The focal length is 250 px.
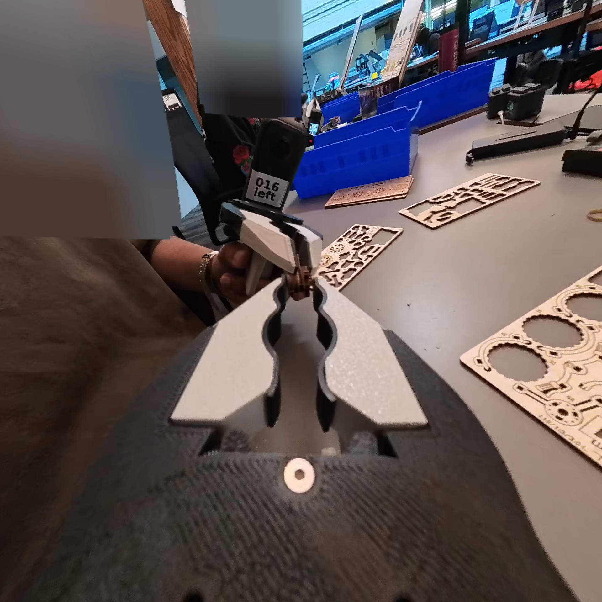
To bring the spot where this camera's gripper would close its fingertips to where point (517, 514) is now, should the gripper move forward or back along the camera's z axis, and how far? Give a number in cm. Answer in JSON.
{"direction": "back", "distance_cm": 10.4}

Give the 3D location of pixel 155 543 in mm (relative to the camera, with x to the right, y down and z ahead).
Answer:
(-24, 40, 41)

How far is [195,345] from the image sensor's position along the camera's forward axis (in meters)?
0.086

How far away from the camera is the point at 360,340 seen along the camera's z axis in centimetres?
8.9

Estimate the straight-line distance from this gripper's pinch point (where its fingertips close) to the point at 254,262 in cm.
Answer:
5.5

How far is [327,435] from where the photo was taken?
0.189 metres

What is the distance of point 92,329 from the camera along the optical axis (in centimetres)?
20.7

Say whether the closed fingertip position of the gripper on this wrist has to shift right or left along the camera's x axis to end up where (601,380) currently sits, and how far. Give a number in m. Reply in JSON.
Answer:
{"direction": "right", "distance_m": 0.190}

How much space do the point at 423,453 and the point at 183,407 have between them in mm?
60

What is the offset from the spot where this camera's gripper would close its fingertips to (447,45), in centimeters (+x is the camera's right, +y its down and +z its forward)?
(50.4, -86.7, 71.8)

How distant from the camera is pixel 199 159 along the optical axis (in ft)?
4.157

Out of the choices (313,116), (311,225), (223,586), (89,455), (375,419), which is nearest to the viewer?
(223,586)

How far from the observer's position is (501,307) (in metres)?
0.225

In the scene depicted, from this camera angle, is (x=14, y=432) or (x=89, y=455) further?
(x=89, y=455)

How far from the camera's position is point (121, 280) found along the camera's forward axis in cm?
25.8

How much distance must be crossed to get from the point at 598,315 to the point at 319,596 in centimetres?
27.5

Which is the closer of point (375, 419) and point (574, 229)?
point (375, 419)

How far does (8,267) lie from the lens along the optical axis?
17.2 centimetres

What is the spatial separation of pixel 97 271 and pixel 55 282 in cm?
4.4

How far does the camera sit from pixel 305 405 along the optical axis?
213 millimetres

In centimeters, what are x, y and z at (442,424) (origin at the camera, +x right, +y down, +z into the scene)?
(3.6, 3.1, 6.3)

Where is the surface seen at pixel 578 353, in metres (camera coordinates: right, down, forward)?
(0.193, 0.036, 0.175)

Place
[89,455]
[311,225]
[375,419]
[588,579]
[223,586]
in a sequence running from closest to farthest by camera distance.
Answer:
[223,586]
[375,419]
[588,579]
[89,455]
[311,225]

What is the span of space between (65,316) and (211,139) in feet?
3.869

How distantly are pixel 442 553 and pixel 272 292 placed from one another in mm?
95

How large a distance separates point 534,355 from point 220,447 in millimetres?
228

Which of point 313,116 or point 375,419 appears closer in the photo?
point 375,419
